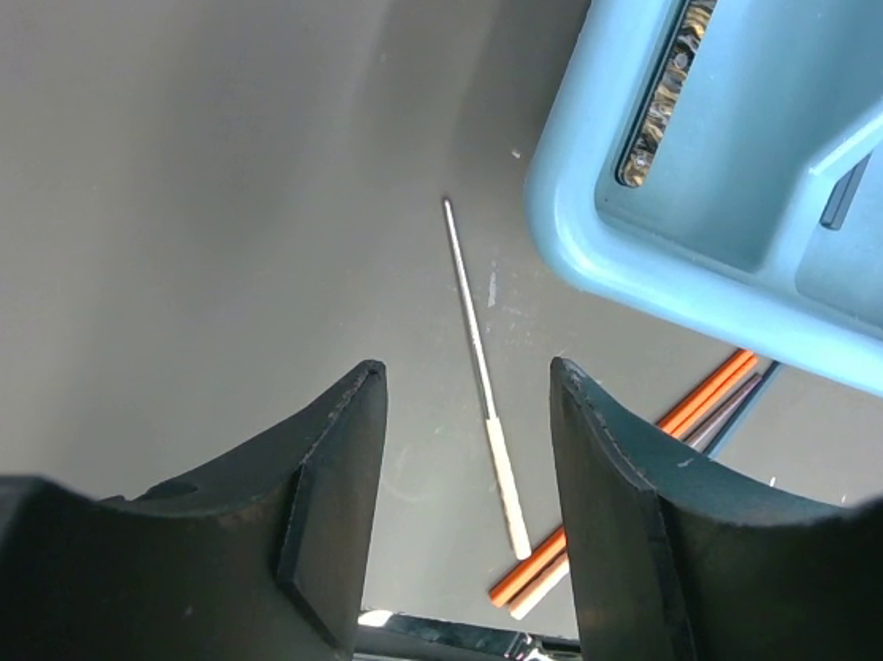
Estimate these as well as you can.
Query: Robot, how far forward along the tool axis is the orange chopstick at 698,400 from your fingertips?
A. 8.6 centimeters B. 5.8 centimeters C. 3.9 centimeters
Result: A
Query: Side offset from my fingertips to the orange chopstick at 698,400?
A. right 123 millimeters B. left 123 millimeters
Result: A
